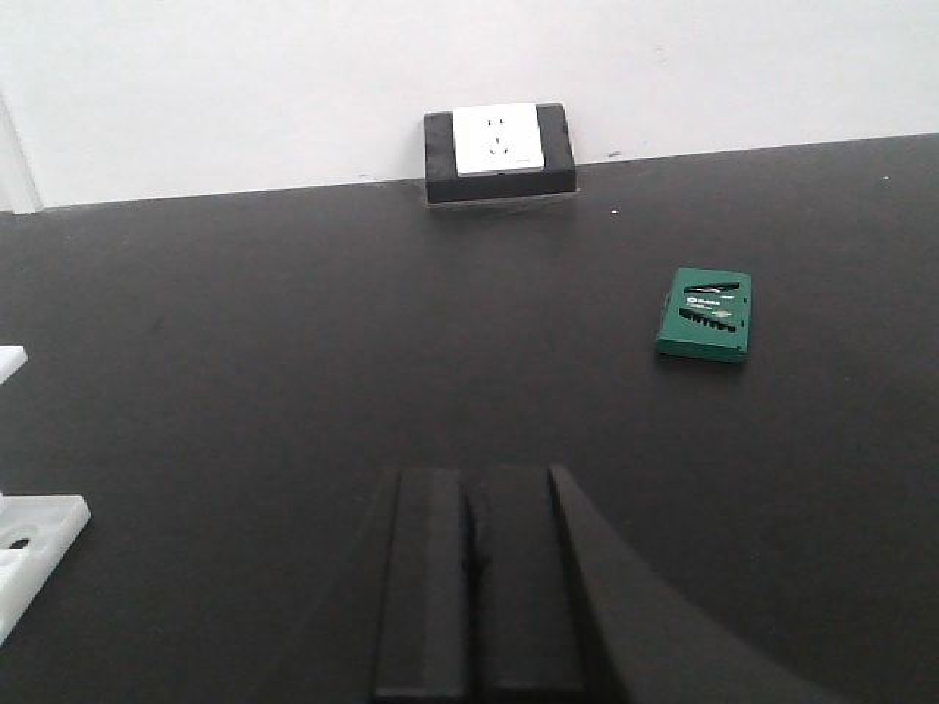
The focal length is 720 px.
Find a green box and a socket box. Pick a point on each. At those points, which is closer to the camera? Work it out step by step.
Green box: at (704, 313), depth ~ 46.3 cm
Socket box: at (499, 147), depth ~ 71.6 cm
Depths: 46.3 < 71.6
Closer to the camera: green box
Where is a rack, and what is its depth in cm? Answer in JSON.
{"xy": [38, 536], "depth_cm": 32.6}
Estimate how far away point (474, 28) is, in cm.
72.3
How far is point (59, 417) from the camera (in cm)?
43.9
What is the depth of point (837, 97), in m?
0.77
